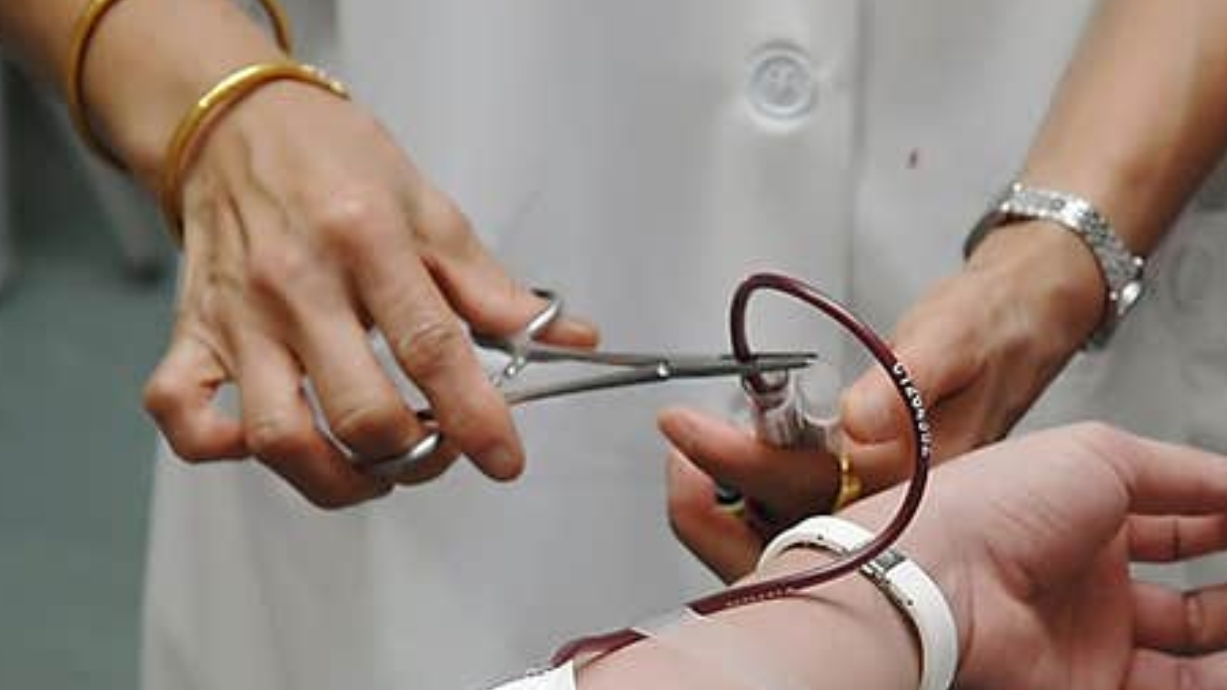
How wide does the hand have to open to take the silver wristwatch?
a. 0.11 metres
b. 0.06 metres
b.
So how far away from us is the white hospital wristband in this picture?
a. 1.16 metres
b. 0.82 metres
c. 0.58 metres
a.
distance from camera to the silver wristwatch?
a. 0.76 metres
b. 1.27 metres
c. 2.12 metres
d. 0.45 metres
b.
